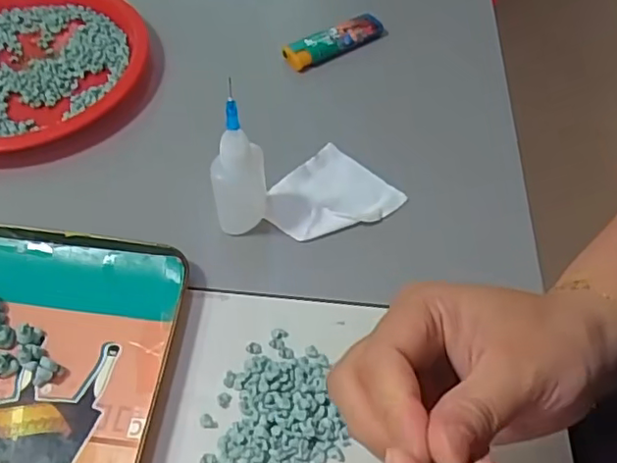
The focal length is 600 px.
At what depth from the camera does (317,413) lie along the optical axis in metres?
0.283

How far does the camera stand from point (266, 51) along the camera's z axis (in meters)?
0.671

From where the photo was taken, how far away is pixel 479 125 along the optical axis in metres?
0.846

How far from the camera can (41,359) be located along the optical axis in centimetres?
28.8

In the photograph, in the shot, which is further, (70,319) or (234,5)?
(234,5)

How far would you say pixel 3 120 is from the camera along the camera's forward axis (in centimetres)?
38.8

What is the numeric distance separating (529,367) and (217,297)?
172 mm

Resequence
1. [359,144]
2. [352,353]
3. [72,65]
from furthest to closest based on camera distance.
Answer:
[359,144] > [72,65] > [352,353]

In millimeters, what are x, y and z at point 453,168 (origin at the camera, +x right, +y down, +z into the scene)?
(206, -90, 876)

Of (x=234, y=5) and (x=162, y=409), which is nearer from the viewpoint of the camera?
(x=162, y=409)

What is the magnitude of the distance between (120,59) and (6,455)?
274 mm

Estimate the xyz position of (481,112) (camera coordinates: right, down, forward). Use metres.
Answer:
(0.232, -0.160, 0.829)

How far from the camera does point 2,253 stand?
0.332 metres

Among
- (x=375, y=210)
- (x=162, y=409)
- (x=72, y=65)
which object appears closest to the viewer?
(x=162, y=409)

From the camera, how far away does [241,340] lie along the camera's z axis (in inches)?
12.18

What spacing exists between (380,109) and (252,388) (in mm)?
550

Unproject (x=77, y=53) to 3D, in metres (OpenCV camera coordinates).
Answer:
(-0.167, -0.129, 0.427)

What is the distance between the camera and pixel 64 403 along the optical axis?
11.21 inches

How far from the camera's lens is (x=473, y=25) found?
2.273ft

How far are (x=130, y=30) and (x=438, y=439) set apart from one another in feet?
1.225

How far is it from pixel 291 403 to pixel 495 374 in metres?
0.113

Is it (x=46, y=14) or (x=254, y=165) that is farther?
(x=46, y=14)

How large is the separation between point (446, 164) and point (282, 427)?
657 millimetres
